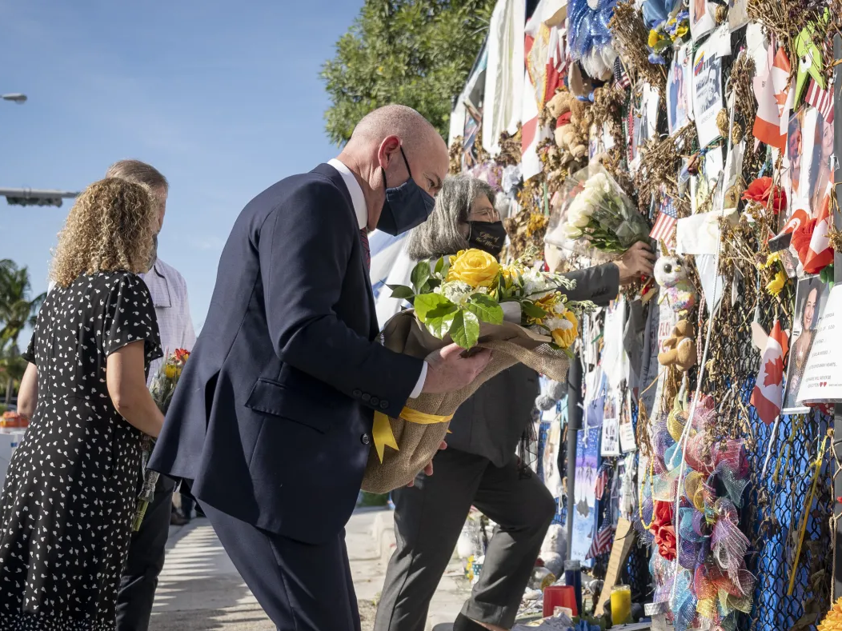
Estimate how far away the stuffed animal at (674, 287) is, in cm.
409.4
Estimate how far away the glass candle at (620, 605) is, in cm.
439.5
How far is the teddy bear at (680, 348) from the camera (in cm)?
404.3
